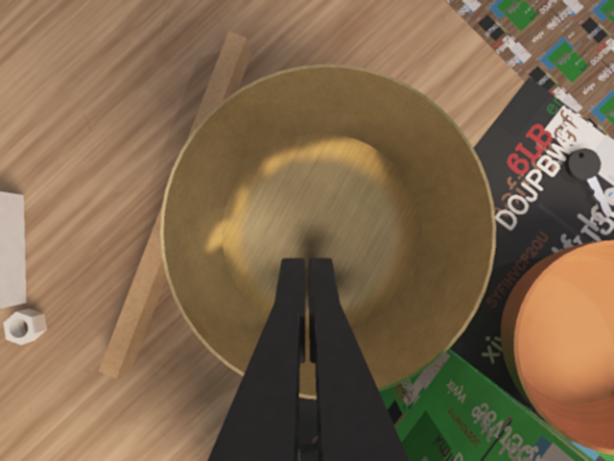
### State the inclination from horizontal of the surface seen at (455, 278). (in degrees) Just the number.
86

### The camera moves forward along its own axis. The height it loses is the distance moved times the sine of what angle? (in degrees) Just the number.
88

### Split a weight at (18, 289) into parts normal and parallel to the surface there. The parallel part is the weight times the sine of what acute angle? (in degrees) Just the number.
90

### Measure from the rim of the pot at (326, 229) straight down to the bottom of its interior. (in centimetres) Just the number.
7.2

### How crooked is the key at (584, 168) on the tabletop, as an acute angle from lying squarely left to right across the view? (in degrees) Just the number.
58

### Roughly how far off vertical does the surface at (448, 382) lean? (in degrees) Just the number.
0

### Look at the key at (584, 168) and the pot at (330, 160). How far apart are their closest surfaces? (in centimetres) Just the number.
10.5

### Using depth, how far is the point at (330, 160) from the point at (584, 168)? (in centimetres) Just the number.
17.1

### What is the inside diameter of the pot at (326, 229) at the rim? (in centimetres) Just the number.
14.1

